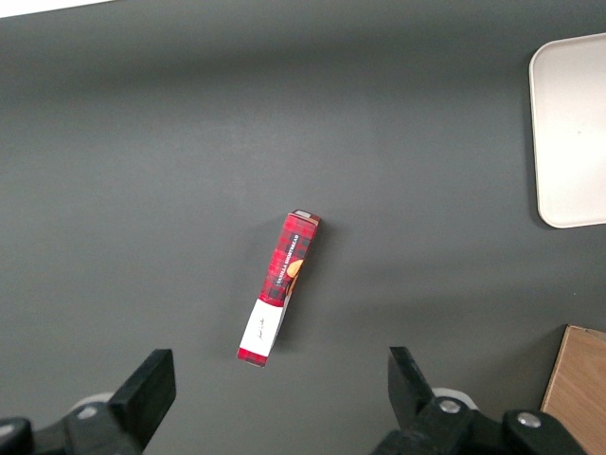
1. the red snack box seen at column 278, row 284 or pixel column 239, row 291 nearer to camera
the red snack box seen at column 278, row 284
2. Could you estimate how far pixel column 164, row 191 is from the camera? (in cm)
about 56.1cm
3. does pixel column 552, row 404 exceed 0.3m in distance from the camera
yes
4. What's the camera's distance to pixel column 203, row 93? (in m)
about 0.543m
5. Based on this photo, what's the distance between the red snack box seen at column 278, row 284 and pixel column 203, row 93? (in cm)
about 30.4cm
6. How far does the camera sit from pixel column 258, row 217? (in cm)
about 55.9cm
